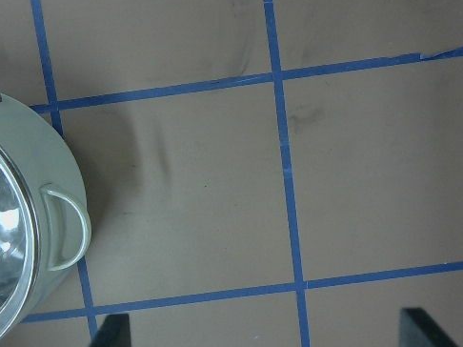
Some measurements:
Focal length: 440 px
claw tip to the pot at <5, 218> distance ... 37.1 cm
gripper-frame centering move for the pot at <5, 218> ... left: 23.8 cm, then down: 3.1 cm
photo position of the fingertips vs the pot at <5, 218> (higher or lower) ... lower
